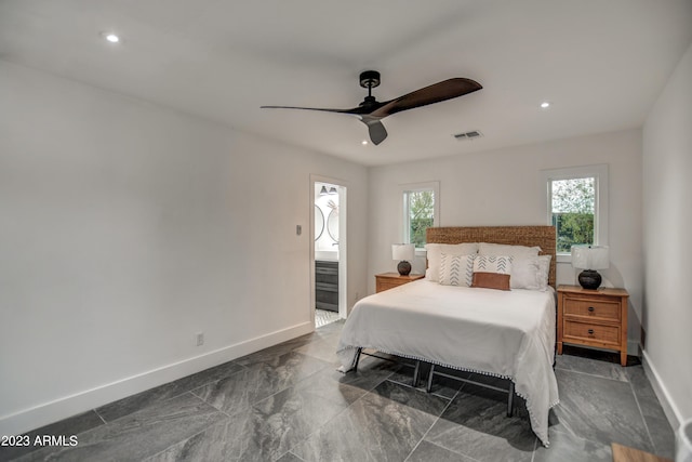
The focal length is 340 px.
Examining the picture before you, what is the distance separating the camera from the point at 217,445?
86.0 inches

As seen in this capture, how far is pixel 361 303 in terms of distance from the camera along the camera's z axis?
323cm

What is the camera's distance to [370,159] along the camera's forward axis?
5219mm

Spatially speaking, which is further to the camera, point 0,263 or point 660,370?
point 660,370

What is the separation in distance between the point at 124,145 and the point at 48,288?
1.23 meters

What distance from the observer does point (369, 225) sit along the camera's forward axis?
5832mm

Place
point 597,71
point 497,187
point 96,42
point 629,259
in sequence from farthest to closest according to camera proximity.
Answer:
point 497,187, point 629,259, point 597,71, point 96,42

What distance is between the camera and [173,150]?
316cm

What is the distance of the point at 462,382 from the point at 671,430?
1.39 m

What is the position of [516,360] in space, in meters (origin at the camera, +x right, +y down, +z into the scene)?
(1.18, 0.90, 2.34)

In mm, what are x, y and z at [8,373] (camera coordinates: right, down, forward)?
(-2273, 960, 2275)

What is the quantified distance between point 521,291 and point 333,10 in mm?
3292

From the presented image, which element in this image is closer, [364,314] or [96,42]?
[96,42]

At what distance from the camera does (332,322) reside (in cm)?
511

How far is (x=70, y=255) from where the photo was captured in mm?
2553

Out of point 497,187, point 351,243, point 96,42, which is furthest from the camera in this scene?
point 351,243

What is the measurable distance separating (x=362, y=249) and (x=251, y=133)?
2.70 meters

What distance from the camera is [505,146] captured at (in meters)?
4.48

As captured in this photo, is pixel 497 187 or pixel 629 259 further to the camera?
pixel 497 187

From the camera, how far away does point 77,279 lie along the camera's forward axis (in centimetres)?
258

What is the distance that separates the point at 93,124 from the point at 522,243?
15.4 ft

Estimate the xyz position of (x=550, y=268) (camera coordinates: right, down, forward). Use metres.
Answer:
(2.53, 0.47, 4.17)

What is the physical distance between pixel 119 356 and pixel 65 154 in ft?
5.39
